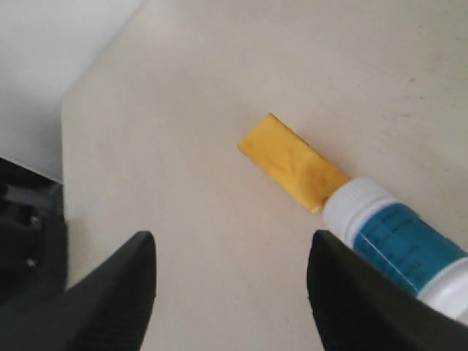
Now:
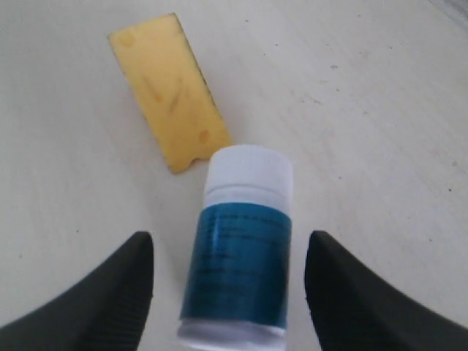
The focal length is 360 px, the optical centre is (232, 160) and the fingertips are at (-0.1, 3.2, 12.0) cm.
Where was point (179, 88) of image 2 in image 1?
[292, 156]
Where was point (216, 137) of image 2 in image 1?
[332, 178]
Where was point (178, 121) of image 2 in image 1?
[301, 177]
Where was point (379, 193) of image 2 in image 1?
out of view
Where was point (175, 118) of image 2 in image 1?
[298, 177]
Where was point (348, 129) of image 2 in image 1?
[441, 126]
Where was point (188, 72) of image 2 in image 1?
[293, 143]
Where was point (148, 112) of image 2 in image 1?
[280, 181]
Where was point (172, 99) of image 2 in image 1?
[291, 165]
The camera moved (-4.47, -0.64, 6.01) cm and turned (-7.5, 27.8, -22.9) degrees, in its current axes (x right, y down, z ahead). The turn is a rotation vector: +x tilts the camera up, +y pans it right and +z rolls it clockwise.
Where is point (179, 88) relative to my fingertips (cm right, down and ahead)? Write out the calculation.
Match in image 1: (292, 156)
Lens distortion: small
With the camera's turn undone = (292, 156) rotated by (7.5, -27.8, 22.9) degrees = (124, 96)
Parallax in x = 124 - 179 = -55 px
Pixels from centre = 124 - 232 = -108 px
Depth = (focal length * move right - pixels from centre * move ahead) / parallax = (360 * (-4.47) - (-108) * 6.01) / (-55) = (-1609.2 - (-649.08)) / (-55) = -960.12 / (-55) = 17.5 cm
Right of the camera = (x - centre x) * depth / focal length = (179 - 232) * 17.5 / 360 = -2.6 cm
Down from the camera = (y - centre y) * depth / focal length = (88 - 160) * 17.5 / 360 = -3.5 cm
From the fingertips = (right, down, depth) - fingertips = (-2.6, -3.5, 17.5) - (-0.1, 3.2, 12.0) = (-2.5, -6.7, 5.5) cm
If I closed now, would that point be between the fingertips? no
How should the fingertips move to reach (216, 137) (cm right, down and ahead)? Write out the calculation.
Match in image 1: (332, 178)
Lens distortion: small
With the camera's turn undone = (332, 178) rotated by (7.5, -27.8, 22.9) degrees = (153, 133)
Parallax in x = 153 - 216 = -63 px
Pixels from centre = 153 - 232 = -79 px
Depth = (focal length * move right - pixels from centre * move ahead) / parallax = (360 * (-4.47) - (-79) * 6.01) / (-63) = (-1609.2 - (-474.79)) / (-63) = -1134.41 / (-63) = 18.0 cm
Right of the camera = (x - centre x) * depth / focal length = (216 - 232) * 18.0 / 360 = -0.8 cm
Down from the camera = (y - centre y) * depth / focal length = (137 - 160) * 18.0 / 360 = -1.1 cm
From the fingertips = (right, down, depth) - fingertips = (-0.8, -1.1, 18.0) - (-0.1, 3.2, 12.0) = (-0.7, -4.3, 6.0) cm
If I closed now, would that point be between the fingertips? no
